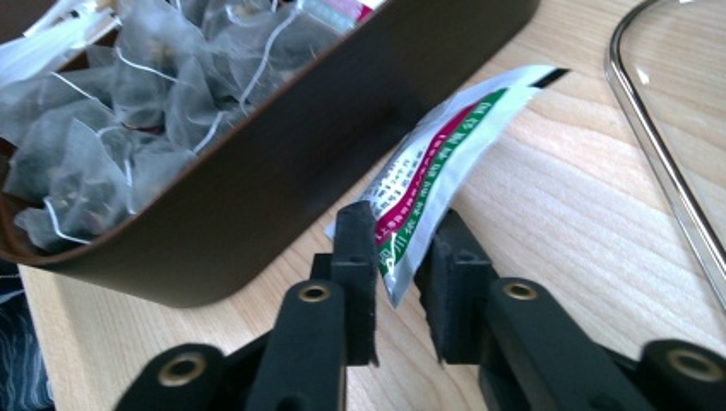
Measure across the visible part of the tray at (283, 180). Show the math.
Real size: about 18.7 cm
Opposite edges: (59, 273), (495, 54)
Size in pixels = sqrt((495 - 59)^2 + (273 - 54)^2) = 488 px
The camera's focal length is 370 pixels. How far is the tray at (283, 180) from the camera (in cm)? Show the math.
Depth = focal length * real size / size in pixels = 370 * 18.7 / 488 = 14.2 cm
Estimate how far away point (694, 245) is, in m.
0.118
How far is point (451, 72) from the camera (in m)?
0.159
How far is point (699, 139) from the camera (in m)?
0.132
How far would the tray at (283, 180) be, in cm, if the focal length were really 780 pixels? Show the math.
Depth = focal length * real size / size in pixels = 780 * 18.7 / 488 = 29.9 cm
